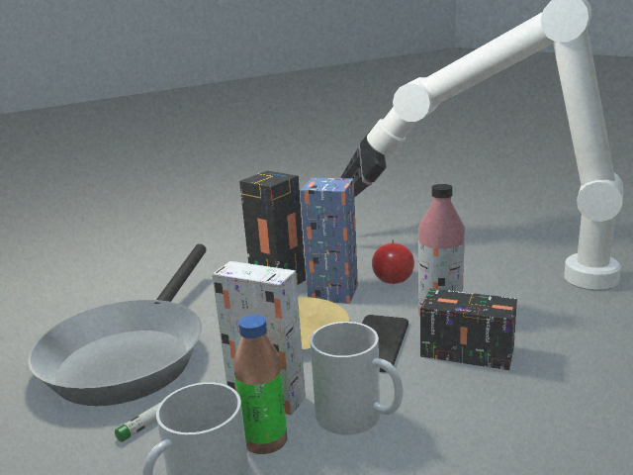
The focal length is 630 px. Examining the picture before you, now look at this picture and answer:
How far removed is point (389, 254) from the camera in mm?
1084

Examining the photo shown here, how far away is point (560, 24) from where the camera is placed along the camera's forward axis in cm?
93.3

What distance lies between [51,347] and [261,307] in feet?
1.247

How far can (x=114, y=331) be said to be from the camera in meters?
1.002

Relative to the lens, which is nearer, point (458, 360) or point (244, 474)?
point (244, 474)

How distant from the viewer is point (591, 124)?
97.4 centimetres

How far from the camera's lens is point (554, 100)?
8.538ft

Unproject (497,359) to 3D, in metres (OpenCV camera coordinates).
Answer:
(0.244, 0.165, 0.853)

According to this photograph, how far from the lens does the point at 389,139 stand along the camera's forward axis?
3.713ft

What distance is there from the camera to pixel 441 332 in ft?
2.850

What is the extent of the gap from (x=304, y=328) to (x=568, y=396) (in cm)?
39.0

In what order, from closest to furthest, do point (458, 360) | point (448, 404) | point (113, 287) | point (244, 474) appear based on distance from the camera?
point (244, 474) < point (448, 404) < point (458, 360) < point (113, 287)

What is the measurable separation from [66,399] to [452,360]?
0.527m

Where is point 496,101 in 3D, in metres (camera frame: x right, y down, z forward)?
(0.756, -0.573, 2.659)

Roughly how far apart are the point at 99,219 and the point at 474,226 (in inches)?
35.02

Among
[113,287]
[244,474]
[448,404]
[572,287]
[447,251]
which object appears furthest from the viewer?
[113,287]

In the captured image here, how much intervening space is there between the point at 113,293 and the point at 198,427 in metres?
0.490

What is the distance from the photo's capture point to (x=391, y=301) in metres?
1.057

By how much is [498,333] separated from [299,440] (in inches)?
11.82

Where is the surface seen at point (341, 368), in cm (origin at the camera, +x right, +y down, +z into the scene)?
(2.9, 14.9, 71.7)

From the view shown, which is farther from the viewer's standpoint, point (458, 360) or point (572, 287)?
point (572, 287)

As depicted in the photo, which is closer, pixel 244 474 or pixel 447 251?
pixel 244 474

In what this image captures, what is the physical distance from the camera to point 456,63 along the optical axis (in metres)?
1.046
